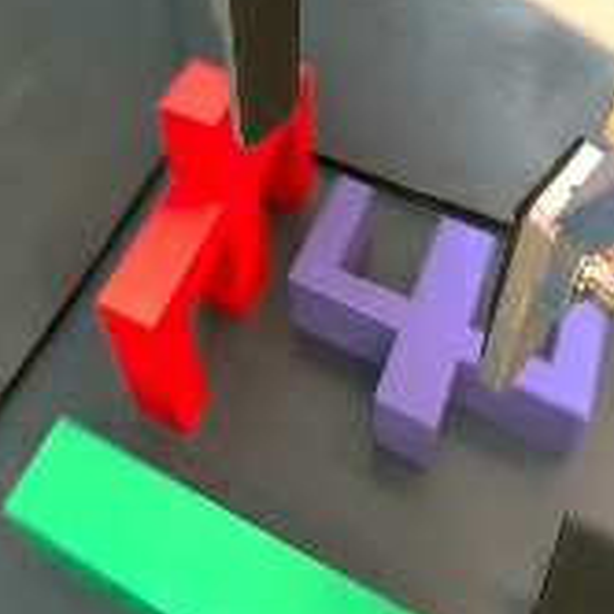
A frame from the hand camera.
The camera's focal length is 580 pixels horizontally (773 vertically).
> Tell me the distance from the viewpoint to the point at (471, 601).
24.9cm
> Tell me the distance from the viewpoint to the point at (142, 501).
24.1cm
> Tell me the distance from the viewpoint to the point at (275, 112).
16.0cm
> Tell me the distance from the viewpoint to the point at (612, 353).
30.9cm
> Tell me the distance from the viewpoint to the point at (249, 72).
15.0cm
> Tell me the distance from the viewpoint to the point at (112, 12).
38.1cm
